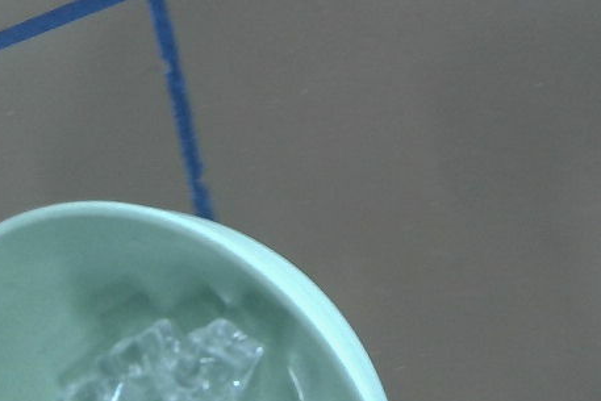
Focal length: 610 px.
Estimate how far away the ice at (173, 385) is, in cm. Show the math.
Real size ≈ 5.4 cm
Opposite edges: (67, 385), (246, 385)
Size in pixels = 246 − 67 = 179 px
Depth = focal length × real size ÷ size in pixels = 610 × 5.4 ÷ 179 = 18.4 cm
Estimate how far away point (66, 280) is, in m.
0.179
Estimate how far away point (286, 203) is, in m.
0.277
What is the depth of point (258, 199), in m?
0.281
